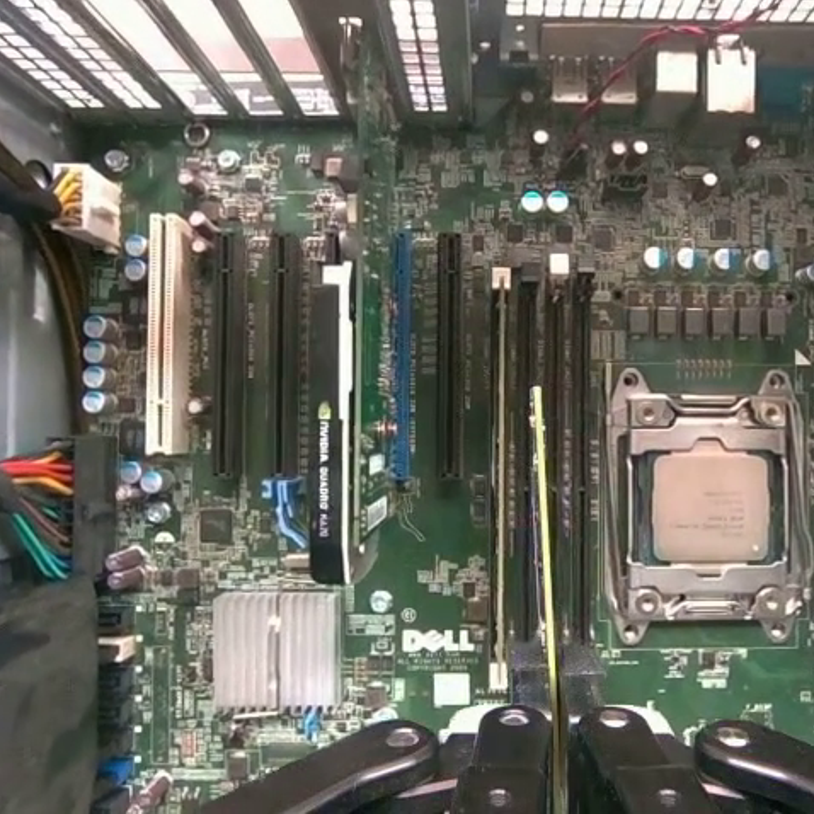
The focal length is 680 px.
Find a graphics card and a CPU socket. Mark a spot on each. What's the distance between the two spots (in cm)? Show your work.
Graphics card: at (332, 458), depth ≈ 18.2 cm
CPU socket: at (710, 510), depth ≈ 24.7 cm
Offset across the image ≈ 12.4 cm
Depth offset = 24.7 − 18.2 = 6.5 cm
Straight-line distance = √(offset across the image² + depth offset²) = √(12.4² + 6.5²) = 14.0 cm
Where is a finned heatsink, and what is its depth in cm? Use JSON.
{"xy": [275, 651], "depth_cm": 23.9}
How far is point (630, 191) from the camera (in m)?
0.253
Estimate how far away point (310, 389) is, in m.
0.184
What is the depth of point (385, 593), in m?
0.250
